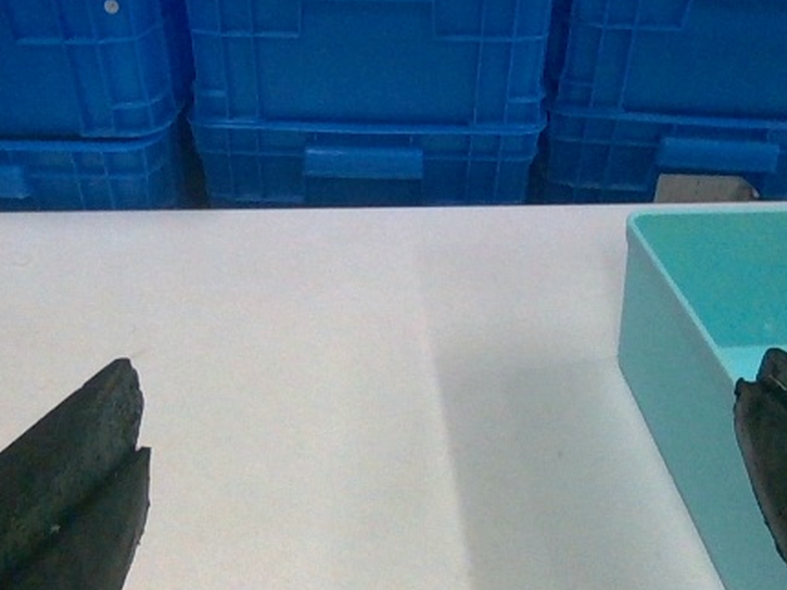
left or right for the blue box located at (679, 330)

Hmm, right.

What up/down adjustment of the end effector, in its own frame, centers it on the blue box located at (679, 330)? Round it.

Go 16cm down.

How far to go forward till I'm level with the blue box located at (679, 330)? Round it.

Approx. 20cm.

